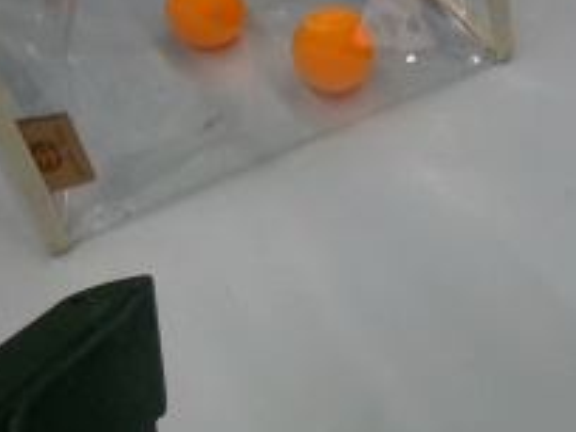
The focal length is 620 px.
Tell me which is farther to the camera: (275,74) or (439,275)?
(275,74)

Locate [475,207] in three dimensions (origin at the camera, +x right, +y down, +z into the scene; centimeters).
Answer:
(8.5, -0.4, 27.1)

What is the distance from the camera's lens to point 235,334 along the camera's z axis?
0.807ft

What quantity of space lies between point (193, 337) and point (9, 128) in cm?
10.0

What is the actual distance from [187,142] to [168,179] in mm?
23

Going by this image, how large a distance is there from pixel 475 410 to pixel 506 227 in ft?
0.287

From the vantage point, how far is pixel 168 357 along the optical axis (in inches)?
9.57

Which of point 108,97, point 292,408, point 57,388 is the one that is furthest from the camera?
point 108,97

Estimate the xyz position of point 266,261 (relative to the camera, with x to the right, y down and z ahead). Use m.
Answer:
(-0.008, 0.020, 0.265)

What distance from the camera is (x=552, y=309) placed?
237 mm

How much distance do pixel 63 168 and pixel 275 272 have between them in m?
0.091

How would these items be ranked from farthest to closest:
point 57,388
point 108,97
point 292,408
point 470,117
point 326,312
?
point 108,97, point 470,117, point 326,312, point 292,408, point 57,388

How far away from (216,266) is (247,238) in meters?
0.018

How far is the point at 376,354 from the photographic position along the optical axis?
9.21 inches

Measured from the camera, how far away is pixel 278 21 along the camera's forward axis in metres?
0.361

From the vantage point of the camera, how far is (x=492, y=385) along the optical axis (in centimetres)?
22.1

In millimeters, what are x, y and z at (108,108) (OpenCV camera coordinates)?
(-86, -52, 328)

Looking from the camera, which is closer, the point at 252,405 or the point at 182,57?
the point at 252,405

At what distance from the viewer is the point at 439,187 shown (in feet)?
0.917

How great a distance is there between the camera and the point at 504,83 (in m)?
0.318

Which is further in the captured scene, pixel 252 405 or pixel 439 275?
pixel 439 275

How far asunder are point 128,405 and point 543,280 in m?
0.207

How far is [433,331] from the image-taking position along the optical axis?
237mm
